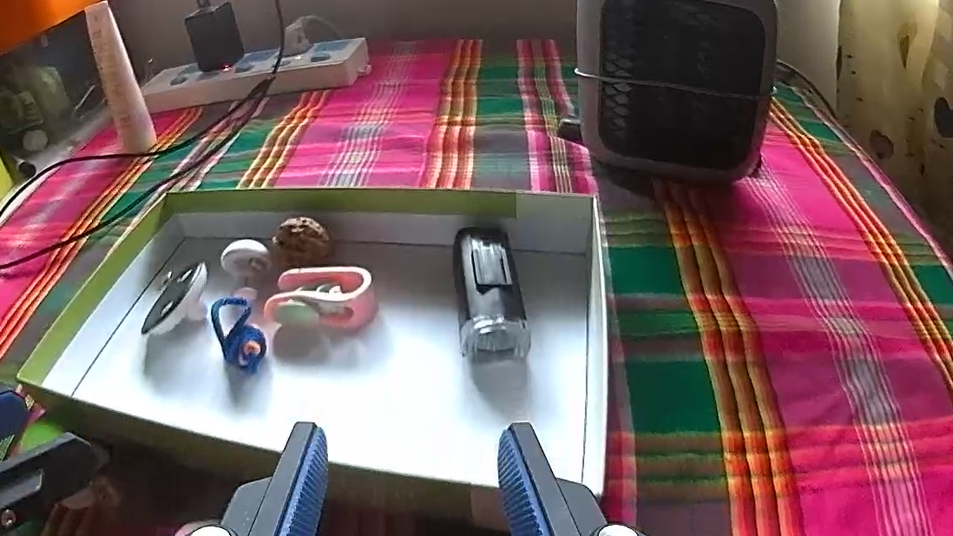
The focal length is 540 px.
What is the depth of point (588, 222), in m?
0.240
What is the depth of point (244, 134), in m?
0.414
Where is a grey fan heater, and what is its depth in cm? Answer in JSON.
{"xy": [677, 68], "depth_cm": 24.2}
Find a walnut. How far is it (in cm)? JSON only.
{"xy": [301, 240], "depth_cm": 25.1}
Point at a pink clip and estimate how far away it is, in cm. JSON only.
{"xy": [325, 298], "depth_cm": 23.0}
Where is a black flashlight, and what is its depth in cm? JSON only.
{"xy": [490, 285], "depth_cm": 21.5}
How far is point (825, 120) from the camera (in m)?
0.351
